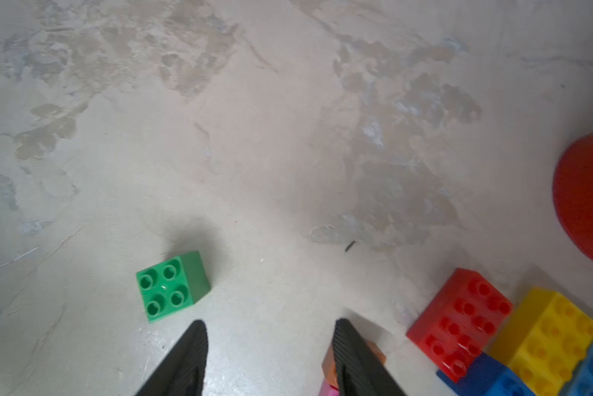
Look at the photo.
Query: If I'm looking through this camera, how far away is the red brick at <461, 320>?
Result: 6.9 inches
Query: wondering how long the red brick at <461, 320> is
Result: 2.5 inches
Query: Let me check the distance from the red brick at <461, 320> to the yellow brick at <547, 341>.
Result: 2.2 inches
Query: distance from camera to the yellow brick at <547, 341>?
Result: 6.7 inches
